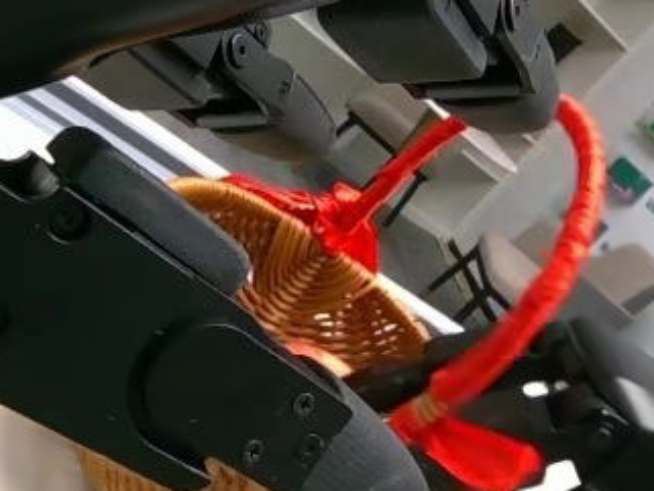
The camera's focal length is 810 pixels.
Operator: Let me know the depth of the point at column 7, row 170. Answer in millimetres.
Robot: Approximately 88 millimetres.
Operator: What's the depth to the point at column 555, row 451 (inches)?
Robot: Looks like 10 inches.
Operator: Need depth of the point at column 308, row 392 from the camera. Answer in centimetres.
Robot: It's roughly 11 centimetres from the lens.
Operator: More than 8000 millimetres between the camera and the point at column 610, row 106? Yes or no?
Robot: no
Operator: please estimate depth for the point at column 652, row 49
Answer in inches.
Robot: The point at column 652, row 49 sits about 145 inches away.
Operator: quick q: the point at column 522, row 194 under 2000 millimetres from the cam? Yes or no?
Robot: no
